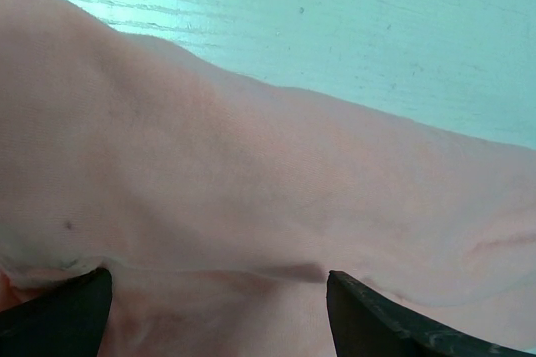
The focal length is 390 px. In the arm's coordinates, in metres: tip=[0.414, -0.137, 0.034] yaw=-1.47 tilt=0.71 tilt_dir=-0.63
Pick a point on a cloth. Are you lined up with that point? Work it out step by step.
Cloth: at (216, 191)
Where the gripper would land if it went straight down: (197, 263)
Error right in the picture ≈ 0.009 m
Error up in the picture ≈ 0.029 m
Picture right, in the arm's axes = (cos(yaw), sin(yaw)) = (cos(-1.47), sin(-1.47)) = (0.101, -0.995)
Picture up, in the arm's axes = (-sin(yaw), cos(yaw)) = (0.995, 0.101)
Move = error right × picture right + error up × picture up = 0.009 × (0.101, -0.995) + 0.029 × (0.995, 0.101) = (0.030, -0.006) m
Goal = tip + move = (0.414, -0.137) + (0.030, -0.006) = (0.444, -0.143) m
Distance to move = √(0.030² + (-0.006)²) = 0.031 m
Lined up (within 0.02 m)? 0.031 ≥ 0.02, so no
